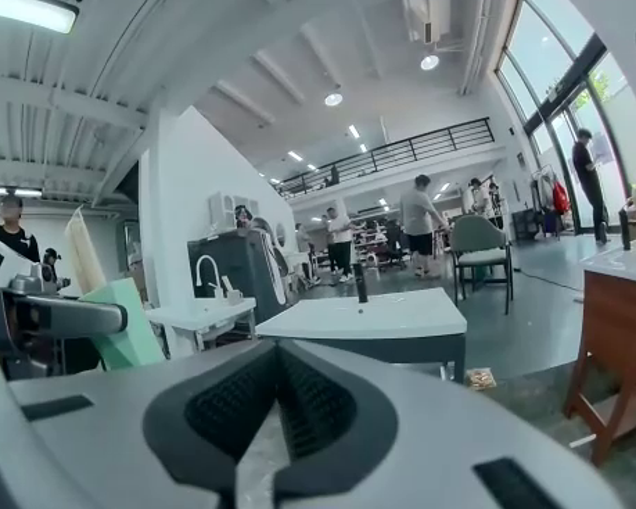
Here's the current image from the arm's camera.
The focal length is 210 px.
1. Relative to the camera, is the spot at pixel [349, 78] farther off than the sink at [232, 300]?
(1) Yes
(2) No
(1)
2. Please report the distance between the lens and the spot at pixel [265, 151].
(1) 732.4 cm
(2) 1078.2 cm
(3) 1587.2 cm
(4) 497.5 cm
(1)
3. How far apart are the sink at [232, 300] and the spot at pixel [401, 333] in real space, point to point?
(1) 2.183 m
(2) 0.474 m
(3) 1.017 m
(3)
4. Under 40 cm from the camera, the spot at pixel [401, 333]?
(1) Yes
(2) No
(2)
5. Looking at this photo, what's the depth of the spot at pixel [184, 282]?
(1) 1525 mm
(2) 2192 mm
(1)
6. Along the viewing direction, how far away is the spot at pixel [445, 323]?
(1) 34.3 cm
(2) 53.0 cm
(2)
